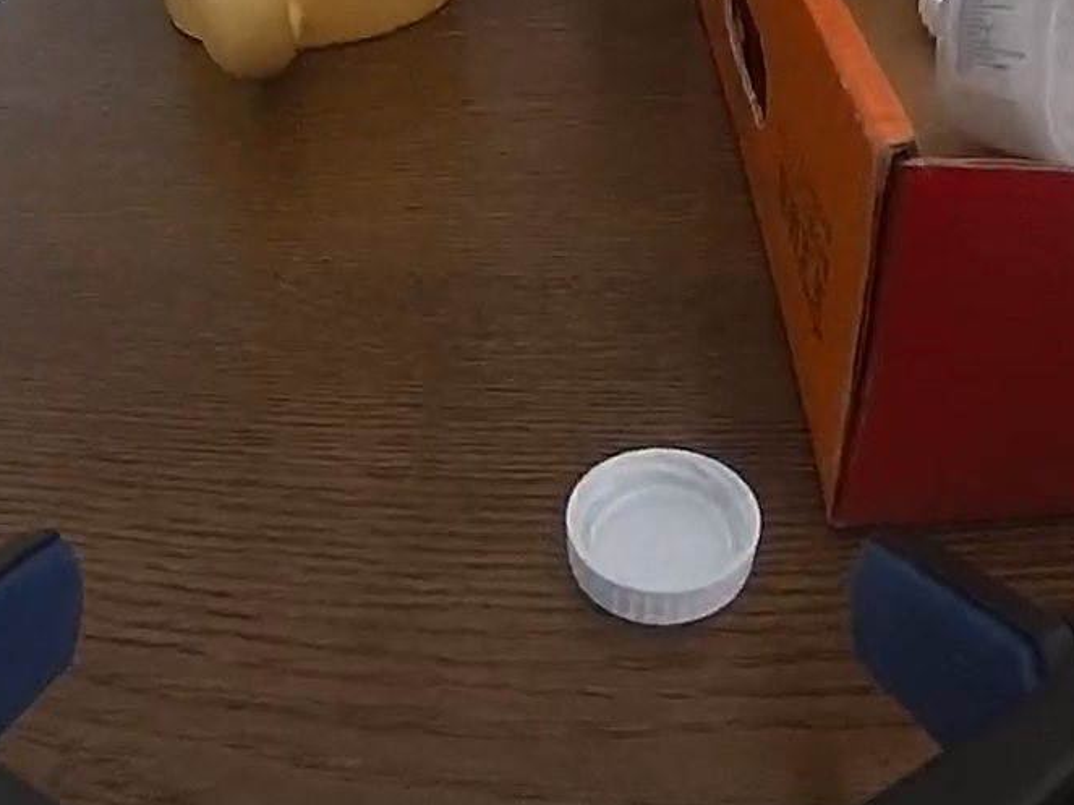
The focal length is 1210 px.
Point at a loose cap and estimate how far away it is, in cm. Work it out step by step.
Pixel: (661, 533)
Edge pixels: (564, 536), (758, 536)
Size in pixels = 758 - 564 = 194 px
True size ≈ 3.0 cm
Distance = focal length · true size / size in pixels = 1210 · 3.0 / 194 = 18.7 cm
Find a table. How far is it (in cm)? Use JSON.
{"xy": [230, 326], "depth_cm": 24.3}
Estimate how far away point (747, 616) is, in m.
0.175
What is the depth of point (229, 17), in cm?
28.3
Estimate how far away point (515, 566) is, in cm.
18.8
